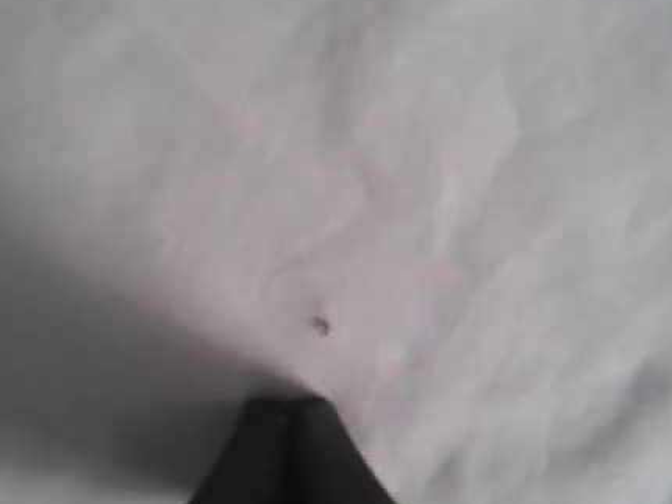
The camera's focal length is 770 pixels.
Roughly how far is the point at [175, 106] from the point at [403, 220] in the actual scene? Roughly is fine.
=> 3 centimeters
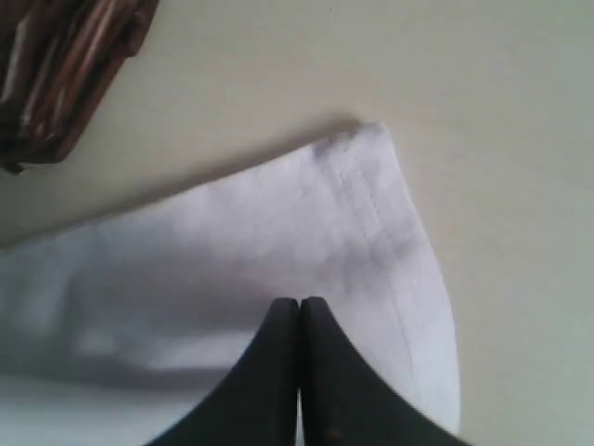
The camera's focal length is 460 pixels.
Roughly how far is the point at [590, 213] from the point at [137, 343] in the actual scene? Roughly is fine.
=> 15 centimeters
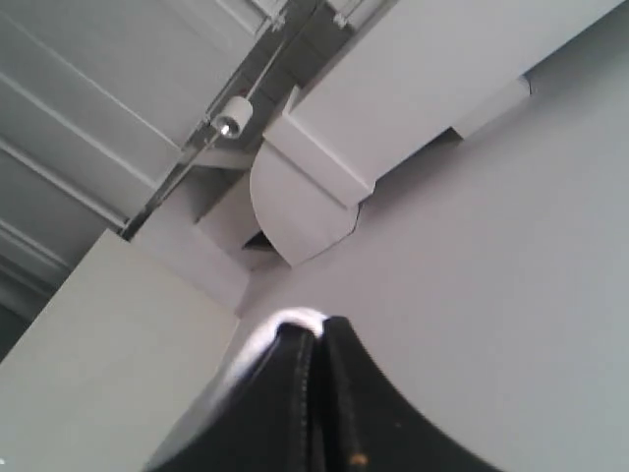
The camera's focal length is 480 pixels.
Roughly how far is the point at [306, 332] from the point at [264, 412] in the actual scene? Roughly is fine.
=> 3 centimeters
